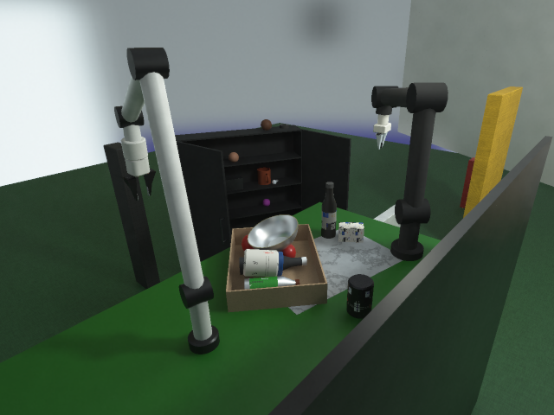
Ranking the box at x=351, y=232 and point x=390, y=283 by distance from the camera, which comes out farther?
box at x=351, y=232
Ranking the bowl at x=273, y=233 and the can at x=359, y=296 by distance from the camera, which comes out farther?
bowl
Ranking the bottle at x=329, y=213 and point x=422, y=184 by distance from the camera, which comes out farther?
bottle at x=329, y=213
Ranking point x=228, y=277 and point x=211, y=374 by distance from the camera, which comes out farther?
point x=228, y=277
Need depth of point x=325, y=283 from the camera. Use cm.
108.0
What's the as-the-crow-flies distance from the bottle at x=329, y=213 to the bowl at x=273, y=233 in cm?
23.8
